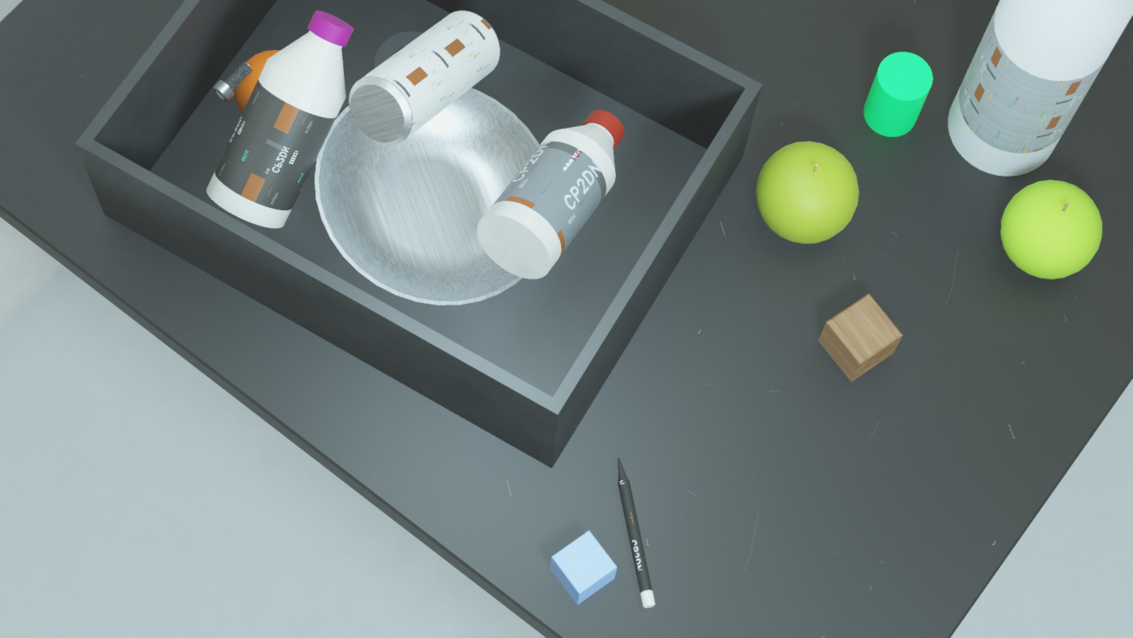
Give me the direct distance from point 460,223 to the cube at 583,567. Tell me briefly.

Approximately 0.9 feet.

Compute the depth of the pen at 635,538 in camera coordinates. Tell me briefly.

Maybe 4.7 feet.

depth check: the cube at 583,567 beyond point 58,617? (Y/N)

N

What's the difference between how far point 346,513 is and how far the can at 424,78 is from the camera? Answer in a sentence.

Point 346,513 sits 2.7 feet further back.

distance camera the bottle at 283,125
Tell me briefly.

4.6 feet.

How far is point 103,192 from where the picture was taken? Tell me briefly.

Depth: 4.8 feet.

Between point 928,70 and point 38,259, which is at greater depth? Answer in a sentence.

Point 38,259 sits farther back.

